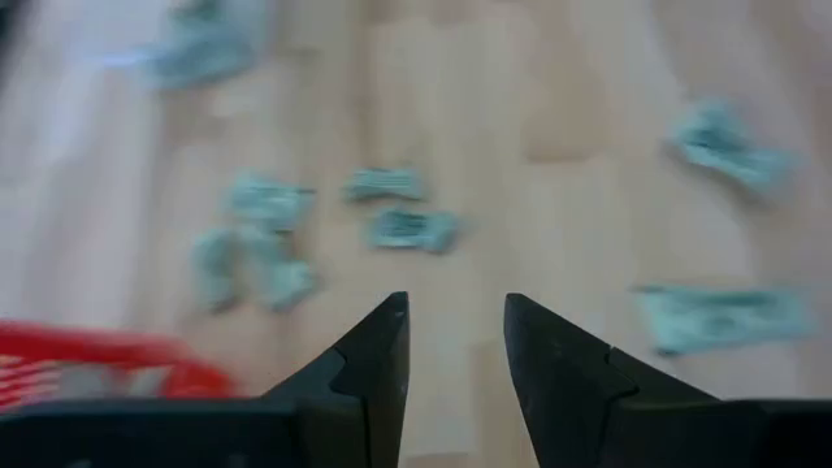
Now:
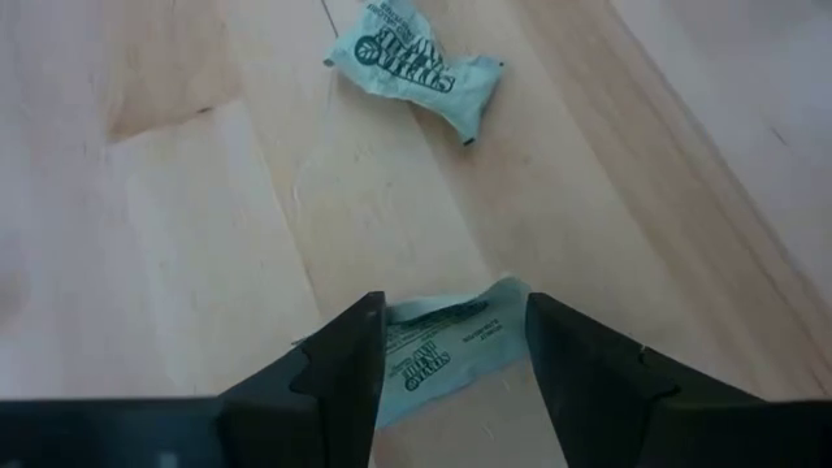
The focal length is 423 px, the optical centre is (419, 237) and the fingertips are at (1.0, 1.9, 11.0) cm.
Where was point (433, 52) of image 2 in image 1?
[740, 144]
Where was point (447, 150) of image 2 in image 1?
[737, 203]
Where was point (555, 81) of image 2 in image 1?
out of view
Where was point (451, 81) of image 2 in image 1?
[753, 162]
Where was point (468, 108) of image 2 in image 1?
[764, 179]
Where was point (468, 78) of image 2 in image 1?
[766, 162]
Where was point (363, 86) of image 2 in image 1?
[688, 157]
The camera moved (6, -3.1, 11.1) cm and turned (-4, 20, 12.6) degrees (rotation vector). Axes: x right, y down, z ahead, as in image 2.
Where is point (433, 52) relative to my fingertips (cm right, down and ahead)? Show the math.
Match in image 1: (740, 144)
Lens distortion: too large to triangulate
Estimated depth ≈ 12.5 cm
Right of the camera = (x − centre x) × depth / focal length = (433 − 419) × 12.5 / 423 = 0.4 cm
Down from the camera = (y − centre y) × depth / focal length = (52 − 237) × 12.5 / 423 = -5.5 cm
Offset = (right, down, depth) − fingertips = (0.4, -5.5, 12.5) − (1.0, 1.9, 11.0) = (-0.6, -7.4, 1.5) cm
Between the fingers? no
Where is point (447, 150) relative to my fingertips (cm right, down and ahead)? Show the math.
Match in image 1: (737, 203)
Lens distortion: too large to triangulate
Estimated depth ≈ 12.4 cm
Right of the camera = (x − centre x) × depth / focal length = (447 − 419) × 12.4 / 423 = 0.8 cm
Down from the camera = (y − centre y) × depth / focal length = (150 − 237) × 12.4 / 423 = -2.6 cm
Offset = (right, down, depth) − fingertips = (0.8, -2.6, 12.4) − (1.0, 1.9, 11.0) = (-0.2, -4.5, 1.4) cm
Between the fingers? no
